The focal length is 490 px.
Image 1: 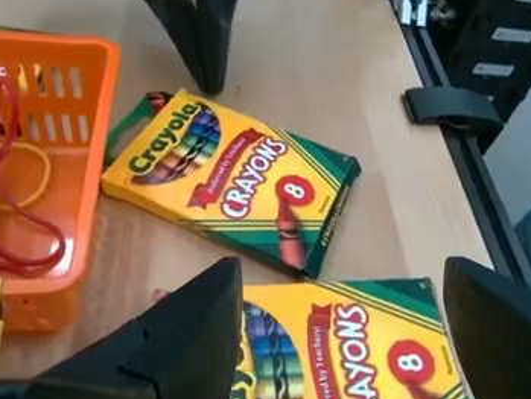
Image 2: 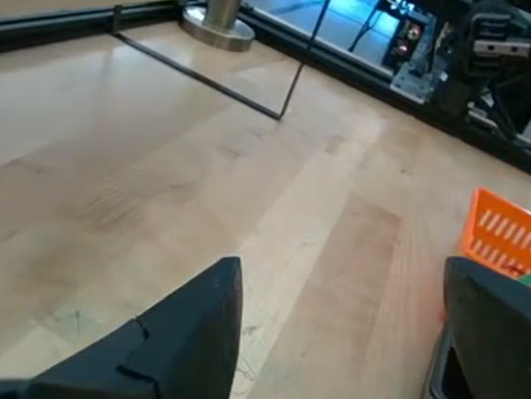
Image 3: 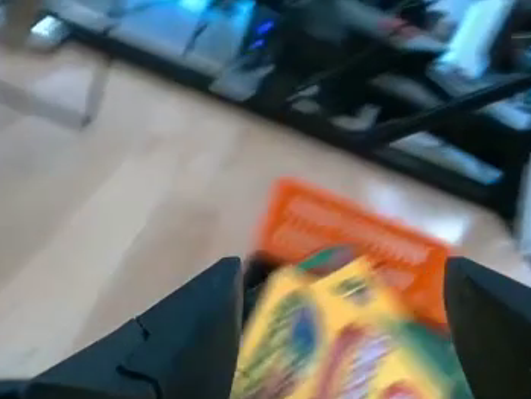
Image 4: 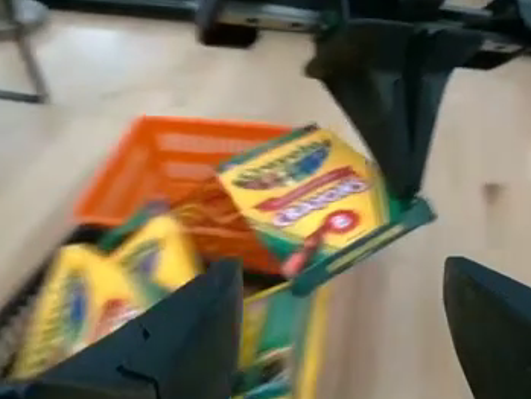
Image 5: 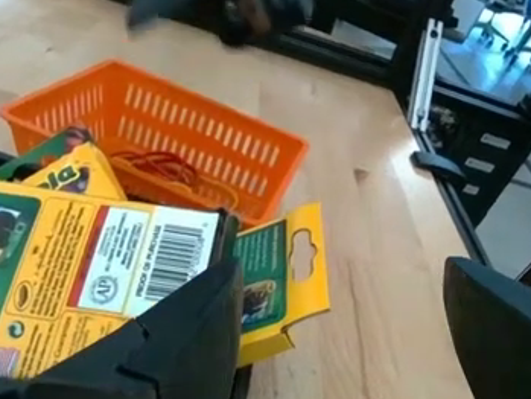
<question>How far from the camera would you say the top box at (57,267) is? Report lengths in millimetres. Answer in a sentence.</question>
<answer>From where the picture was taken, the top box at (57,267) is about 178 mm away.</answer>
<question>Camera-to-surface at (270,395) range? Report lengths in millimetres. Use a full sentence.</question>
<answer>The distance between the camera and the surface at (270,395) comes out to 241 mm.</answer>
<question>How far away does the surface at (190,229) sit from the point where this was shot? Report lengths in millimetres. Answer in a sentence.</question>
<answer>From the lens, the surface at (190,229) is about 184 mm away.</answer>
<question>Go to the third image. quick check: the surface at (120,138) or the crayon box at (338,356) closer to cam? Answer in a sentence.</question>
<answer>In the depth comparison of the surface at (120,138) and the crayon box at (338,356), the closer one is the crayon box at (338,356).</answer>
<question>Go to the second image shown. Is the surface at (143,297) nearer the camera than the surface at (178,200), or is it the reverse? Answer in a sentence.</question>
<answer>Measured from the camera, the closer of the surface at (143,297) and the surface at (178,200) is the surface at (143,297).</answer>
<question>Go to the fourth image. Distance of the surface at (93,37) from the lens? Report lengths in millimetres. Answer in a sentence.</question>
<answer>The camera sees the surface at (93,37) at a depth of 622 mm.</answer>
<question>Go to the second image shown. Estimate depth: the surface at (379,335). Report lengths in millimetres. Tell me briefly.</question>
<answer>The surface at (379,335) sits 286 mm from the camera.</answer>
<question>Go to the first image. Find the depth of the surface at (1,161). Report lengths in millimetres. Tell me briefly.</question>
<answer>The surface at (1,161) is at a depth of 210 mm.</answer>
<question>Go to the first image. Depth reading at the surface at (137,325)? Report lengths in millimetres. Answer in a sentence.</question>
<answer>The range from the camera to the surface at (137,325) is 75 mm.</answer>
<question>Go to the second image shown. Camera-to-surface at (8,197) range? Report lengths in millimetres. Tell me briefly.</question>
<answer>The surface at (8,197) sits 277 mm from the camera.</answer>
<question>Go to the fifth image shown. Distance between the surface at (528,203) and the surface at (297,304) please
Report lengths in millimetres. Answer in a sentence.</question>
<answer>The 3D distance between the surface at (528,203) and the surface at (297,304) comes to 2736 mm.</answer>
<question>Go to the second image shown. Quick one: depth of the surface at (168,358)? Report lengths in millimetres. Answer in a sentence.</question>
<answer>The range from the camera to the surface at (168,358) is 65 mm.</answer>
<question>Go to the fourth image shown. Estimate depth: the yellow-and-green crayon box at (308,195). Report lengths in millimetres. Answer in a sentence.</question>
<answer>The depth of the yellow-and-green crayon box at (308,195) is 238 mm.</answer>
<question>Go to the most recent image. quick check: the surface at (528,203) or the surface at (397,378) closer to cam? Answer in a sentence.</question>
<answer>When the surface at (528,203) and the surface at (397,378) are compared by distance to the camera, the closer is the surface at (397,378).</answer>
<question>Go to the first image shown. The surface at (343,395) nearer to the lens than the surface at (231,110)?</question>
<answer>yes</answer>
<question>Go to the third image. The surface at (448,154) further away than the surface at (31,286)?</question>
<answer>yes</answer>
